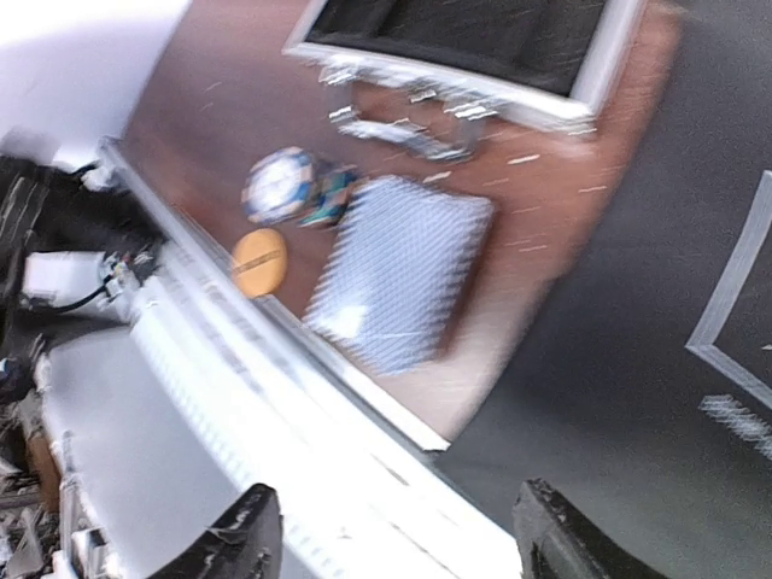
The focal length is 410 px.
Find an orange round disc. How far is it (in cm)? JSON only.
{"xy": [258, 272], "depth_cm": 28.6}
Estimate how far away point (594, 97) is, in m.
0.158
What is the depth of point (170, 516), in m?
0.332
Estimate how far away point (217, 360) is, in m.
0.304
